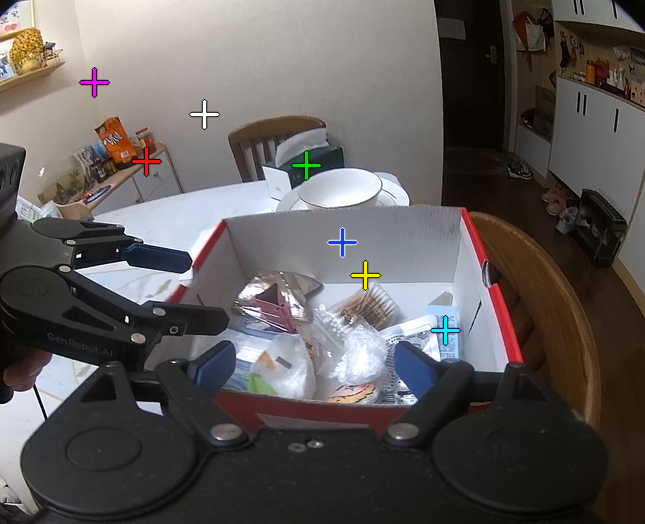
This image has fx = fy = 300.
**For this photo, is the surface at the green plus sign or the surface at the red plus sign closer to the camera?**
The surface at the green plus sign.

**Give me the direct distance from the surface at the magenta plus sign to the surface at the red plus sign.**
0.63 m.

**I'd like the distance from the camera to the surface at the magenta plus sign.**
0.98 m.

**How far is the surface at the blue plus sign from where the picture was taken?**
0.34 m.

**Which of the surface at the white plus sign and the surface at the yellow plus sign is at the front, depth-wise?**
The surface at the yellow plus sign.

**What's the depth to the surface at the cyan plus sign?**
0.25 m.

